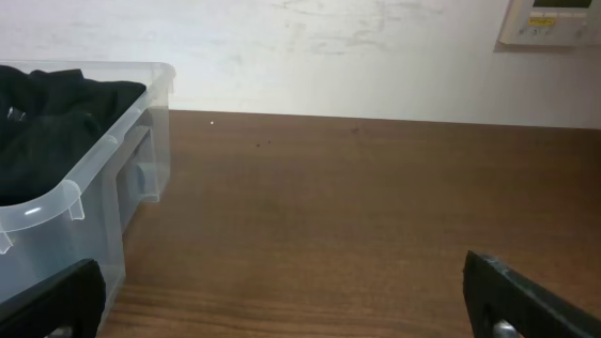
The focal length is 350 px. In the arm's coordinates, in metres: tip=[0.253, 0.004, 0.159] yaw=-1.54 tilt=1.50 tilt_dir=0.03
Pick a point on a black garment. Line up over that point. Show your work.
Black garment: pixel (3, 129)
Spot straight below the gripper: below the image
Offset right in the image ≈ -0.183 m
Offset up in the image ≈ 0.145 m
Image right, in the arm's axes = (cos(yaw), sin(yaw)) = (cos(-1.54), sin(-1.54)) = (0.031, -1.000)
Image up, in the arm's axes = (-sin(yaw), cos(yaw)) = (1.000, 0.031)
Move = offset right × image right + offset up × image up = -0.183 × (0.031, -1.000) + 0.145 × (1.000, 0.031) = (0.139, 0.187) m
Target = tip + move = (0.253, 0.004) + (0.139, 0.187) = (0.392, 0.191) m
Distance to move = √(0.139² + 0.187²) = 0.233 m
Lined up to begin with (within 0.02 m)? 0.233 ≥ 0.02, so no
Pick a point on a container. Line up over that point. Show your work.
Container: pixel (70, 200)
Spot straight below the gripper: below the image
Offset right in the image ≈ -0.109 m
Offset up in the image ≈ 0.085 m
Image right, in the arm's axes = (cos(yaw), sin(yaw)) = (cos(-1.54), sin(-1.54)) = (0.031, -1.000)
Image up, in the arm's axes = (-sin(yaw), cos(yaw)) = (1.000, 0.031)
Move = offset right × image right + offset up × image up = -0.109 × (0.031, -1.000) + 0.085 × (1.000, 0.031) = (0.082, 0.112) m
Target = tip + move = (0.253, 0.004) + (0.082, 0.112) = (0.335, 0.116) m
Distance to move = √(0.082² + 0.112²) = 0.139 m
Lined up to begin with (within 0.02 m)? 0.139 ≥ 0.02, so no
